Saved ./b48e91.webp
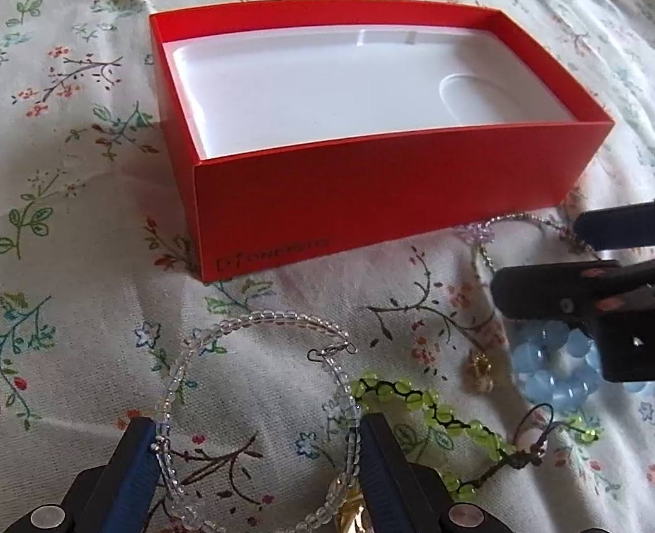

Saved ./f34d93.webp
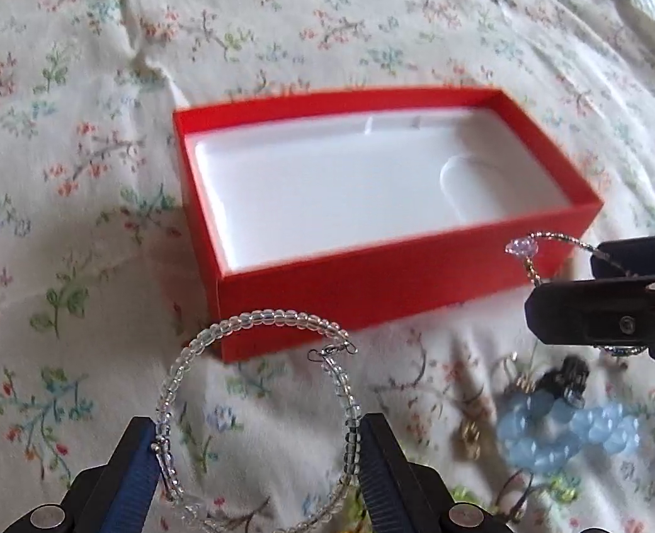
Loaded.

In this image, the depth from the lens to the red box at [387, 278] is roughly 17 centimetres.
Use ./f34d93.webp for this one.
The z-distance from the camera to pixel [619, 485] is 17 centimetres.
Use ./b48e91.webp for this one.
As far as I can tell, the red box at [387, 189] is 15 centimetres from the camera.
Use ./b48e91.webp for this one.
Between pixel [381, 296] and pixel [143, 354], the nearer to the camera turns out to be pixel [143, 354].
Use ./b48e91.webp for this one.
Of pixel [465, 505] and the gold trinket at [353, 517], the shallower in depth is pixel [465, 505].
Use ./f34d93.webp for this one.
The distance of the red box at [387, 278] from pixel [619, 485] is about 15 centimetres.
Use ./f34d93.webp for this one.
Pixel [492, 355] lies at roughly 20 centimetres from the camera.
